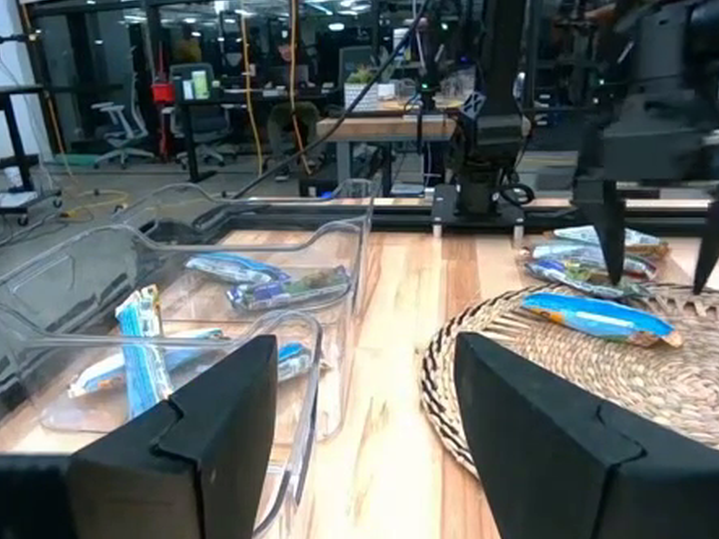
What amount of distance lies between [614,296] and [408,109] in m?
1.719

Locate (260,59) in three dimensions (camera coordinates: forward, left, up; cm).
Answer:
(425.0, 81.5, 172.4)

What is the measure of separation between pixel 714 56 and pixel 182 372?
1.395 ft

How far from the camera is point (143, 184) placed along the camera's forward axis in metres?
4.589

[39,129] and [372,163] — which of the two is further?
[39,129]

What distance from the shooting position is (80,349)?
15.76 inches

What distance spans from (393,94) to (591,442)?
7.524 feet

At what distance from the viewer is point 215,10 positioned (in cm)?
419.8

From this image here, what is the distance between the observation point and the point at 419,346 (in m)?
0.468

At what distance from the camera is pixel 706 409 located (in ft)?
1.220

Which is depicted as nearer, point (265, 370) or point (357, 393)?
point (265, 370)

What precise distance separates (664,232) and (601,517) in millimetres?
764

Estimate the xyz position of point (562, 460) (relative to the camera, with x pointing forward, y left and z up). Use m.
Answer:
(0.069, -0.026, -0.024)

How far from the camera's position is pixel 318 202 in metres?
0.853

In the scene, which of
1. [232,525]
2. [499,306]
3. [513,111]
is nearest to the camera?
[232,525]

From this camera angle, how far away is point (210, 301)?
555 mm

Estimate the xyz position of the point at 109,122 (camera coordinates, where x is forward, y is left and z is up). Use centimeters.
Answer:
(481.4, 237.4, 139.6)

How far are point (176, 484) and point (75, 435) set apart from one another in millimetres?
365

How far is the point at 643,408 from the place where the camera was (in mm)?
374

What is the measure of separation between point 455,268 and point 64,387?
0.427 m

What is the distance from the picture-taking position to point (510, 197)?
0.747 metres

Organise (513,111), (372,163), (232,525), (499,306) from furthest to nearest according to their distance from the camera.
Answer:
(372,163)
(513,111)
(499,306)
(232,525)

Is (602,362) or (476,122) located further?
(476,122)
